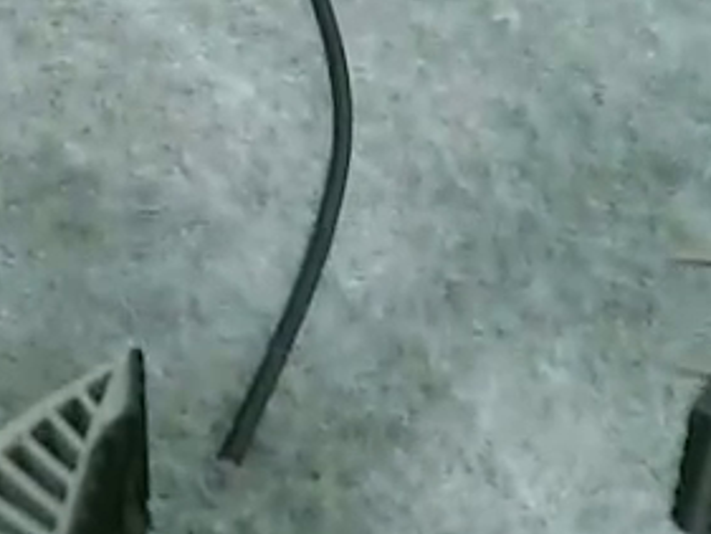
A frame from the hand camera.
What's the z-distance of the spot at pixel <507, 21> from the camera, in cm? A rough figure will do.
27 cm.
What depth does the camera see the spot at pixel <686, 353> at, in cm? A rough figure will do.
25 cm.
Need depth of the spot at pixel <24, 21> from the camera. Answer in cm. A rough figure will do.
21 cm.
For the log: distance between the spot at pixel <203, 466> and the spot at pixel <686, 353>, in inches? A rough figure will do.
5 in.
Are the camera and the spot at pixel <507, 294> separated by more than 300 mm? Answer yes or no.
No.
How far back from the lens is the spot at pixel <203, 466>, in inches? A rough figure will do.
8 in.
